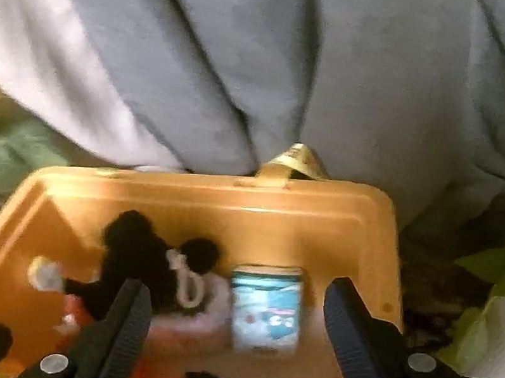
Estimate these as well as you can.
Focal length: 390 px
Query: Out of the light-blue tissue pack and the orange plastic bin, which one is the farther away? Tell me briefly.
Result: The light-blue tissue pack is further.
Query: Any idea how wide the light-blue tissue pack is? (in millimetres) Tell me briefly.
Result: Best guess: 54 mm.
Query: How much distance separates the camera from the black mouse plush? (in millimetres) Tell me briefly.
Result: I'd estimate 254 mm.
